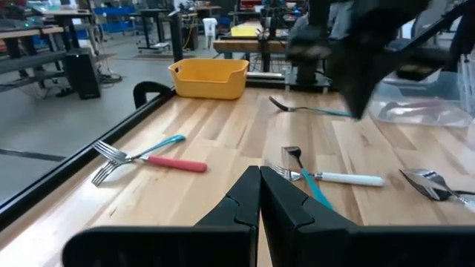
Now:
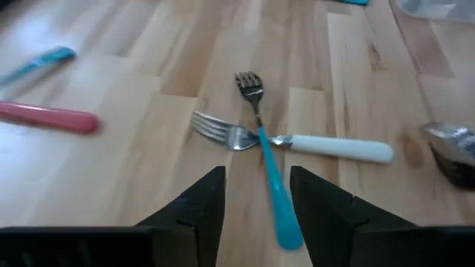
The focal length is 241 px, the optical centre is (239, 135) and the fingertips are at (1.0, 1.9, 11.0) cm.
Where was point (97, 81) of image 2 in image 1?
[200, 151]
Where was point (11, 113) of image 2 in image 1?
[158, 161]
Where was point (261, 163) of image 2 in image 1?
[306, 186]
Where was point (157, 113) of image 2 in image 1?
[240, 165]
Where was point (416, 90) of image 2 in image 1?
[393, 154]
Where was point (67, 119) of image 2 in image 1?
[190, 165]
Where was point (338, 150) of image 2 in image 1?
[350, 180]
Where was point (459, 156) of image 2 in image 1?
[427, 183]
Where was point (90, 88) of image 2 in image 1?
[197, 154]
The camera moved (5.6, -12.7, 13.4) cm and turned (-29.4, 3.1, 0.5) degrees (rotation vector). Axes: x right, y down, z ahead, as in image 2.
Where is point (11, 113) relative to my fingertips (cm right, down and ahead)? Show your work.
In image 1: (158, 161)
Lens distortion: small
With the camera's turn undone = (158, 161) rotated by (29.4, -3.1, -0.5) degrees = (135, 32)
Shift in x = 135 - 11 = 124 px
Pixels from centre = 135 - 239 = -104 px
Depth = (focal length * move right - pixels from centre * move ahead) / shift = (241 * 5.6 - (-104) * 13.4) / 124 = (1349.6 - (-1393.6)) / 124 = 2743.2 / 124 = 22.1 cm
Right of the camera ~ -21.1 cm
Down from the camera ~ -2.1 cm
From the fingertips = (right, down, depth) - fingertips = (-21.1, -2.1, 22.1) - (1.0, 1.9, 11.0) = (-22.1, -4.0, 11.1) cm
If I closed now, would that point be between the fingertips? no
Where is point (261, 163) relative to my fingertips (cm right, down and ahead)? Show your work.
In image 1: (306, 186)
Lens distortion: small
With the camera's turn undone = (306, 186) rotated by (29.4, -3.1, -0.5) degrees = (293, 59)
Shift in y = 59 - 163 = -104 px
Pixels from centre = 59 - 135 = -76 px
Depth = (focal length * move down - pixels from centre * move ahead) / shift = (241 * (-12.7) - (-76) * 13.4) / (-104) = (-3060.7 - (-1018.4)) / (-104) = -2042.3 / (-104) = 19.6 cm
Right of the camera = (x - centre x) * depth / focal length = (261 - 239) * 19.6 / 241 = 1.8 cm
Down from the camera = (y - centre y) * depth / focal length = (163 - 135) * 19.6 / 241 = 2.3 cm
From the fingertips = (right, down, depth) - fingertips = (1.8, 2.3, 19.6) - (1.0, 1.9, 11.0) = (0.8, 0.4, 8.6) cm
If I closed now, would that point be between the fingertips? no
